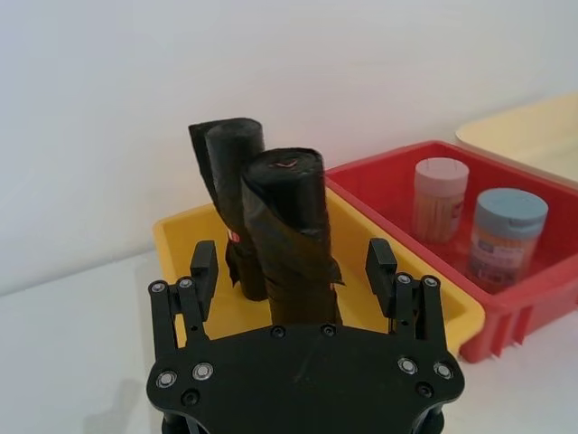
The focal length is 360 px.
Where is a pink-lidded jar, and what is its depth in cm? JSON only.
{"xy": [440, 181], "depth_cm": 34.1}
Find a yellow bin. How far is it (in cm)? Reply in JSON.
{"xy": [233, 314], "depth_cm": 31.6}
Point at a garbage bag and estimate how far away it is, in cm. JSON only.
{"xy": [284, 181], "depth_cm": 18.0}
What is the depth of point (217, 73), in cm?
37.2
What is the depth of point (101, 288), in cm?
36.0
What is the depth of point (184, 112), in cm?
37.2
